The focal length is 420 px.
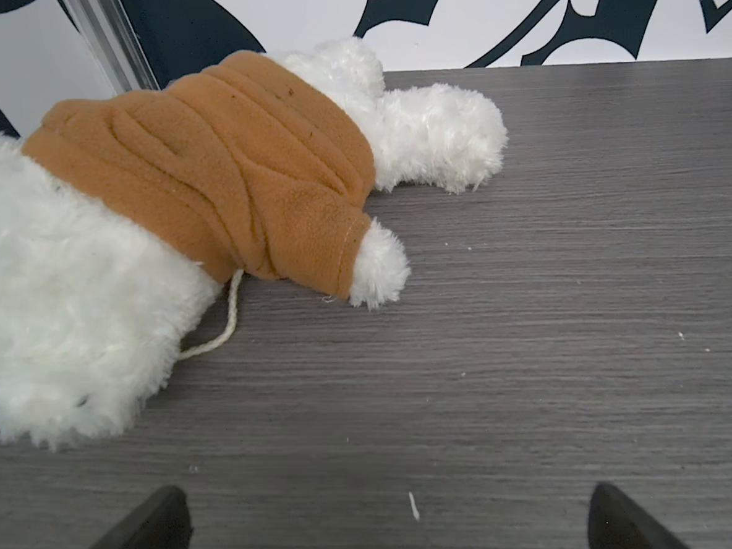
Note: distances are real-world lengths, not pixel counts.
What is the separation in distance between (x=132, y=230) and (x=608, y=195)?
0.294 metres

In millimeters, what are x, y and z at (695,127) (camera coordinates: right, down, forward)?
(273, -114, 337)

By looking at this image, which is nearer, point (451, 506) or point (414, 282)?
point (451, 506)

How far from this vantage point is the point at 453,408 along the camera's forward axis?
199mm

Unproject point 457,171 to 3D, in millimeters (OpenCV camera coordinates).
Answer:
(63, -66, 283)

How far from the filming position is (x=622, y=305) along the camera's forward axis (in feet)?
0.753

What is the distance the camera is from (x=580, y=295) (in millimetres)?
236

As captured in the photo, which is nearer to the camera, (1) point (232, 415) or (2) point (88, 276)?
(2) point (88, 276)

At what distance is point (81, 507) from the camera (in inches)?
7.21

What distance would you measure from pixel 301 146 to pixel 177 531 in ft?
0.548

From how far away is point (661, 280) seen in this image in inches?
9.39

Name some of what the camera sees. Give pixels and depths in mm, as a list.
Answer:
- brown garment (158, 209): 181 mm

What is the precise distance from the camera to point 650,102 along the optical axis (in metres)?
0.368

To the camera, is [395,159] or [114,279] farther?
[395,159]

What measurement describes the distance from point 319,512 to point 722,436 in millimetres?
180

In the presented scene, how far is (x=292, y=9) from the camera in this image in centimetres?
42.7

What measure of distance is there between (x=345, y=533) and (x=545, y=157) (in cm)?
28.4

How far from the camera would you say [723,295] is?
22.9 cm
